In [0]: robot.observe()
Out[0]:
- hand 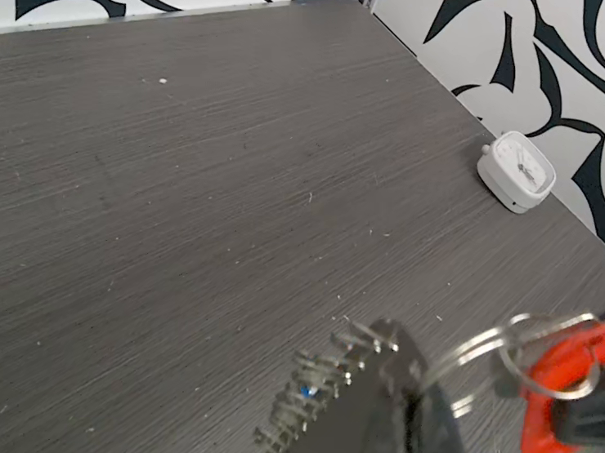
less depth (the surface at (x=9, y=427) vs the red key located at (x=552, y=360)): The red key located at (x=552, y=360)
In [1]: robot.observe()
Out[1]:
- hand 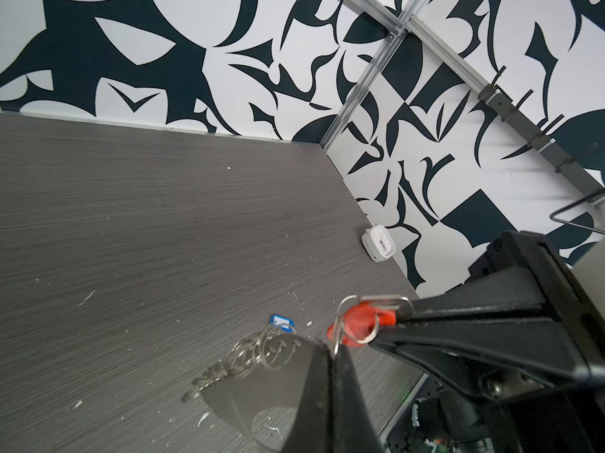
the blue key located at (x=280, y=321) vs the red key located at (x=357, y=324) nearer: The red key
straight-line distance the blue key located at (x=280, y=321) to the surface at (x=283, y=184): 0.36 m
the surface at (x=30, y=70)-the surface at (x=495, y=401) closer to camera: The surface at (x=495, y=401)
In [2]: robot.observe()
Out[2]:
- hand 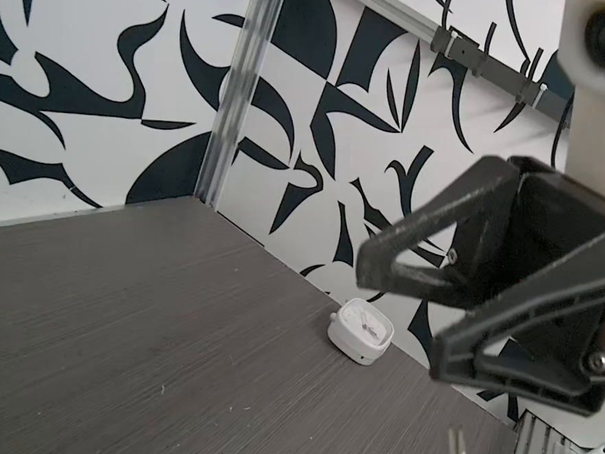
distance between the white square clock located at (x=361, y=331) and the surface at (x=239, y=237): 0.31 m
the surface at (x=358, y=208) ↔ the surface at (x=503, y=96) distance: 0.32 m
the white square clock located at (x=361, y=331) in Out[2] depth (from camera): 0.70 m
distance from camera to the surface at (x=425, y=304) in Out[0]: 0.55 m
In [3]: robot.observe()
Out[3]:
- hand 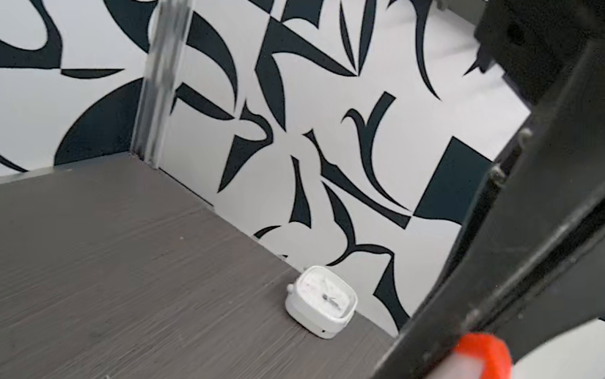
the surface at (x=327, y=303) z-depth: 0.71 m
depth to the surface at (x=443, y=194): 0.73 m
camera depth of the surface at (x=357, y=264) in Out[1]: 0.67 m
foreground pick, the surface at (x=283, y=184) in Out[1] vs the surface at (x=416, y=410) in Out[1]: The surface at (x=416, y=410) in Out[1]
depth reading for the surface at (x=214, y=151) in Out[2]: 0.98 m
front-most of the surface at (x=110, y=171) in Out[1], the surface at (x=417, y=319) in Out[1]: The surface at (x=417, y=319) in Out[1]
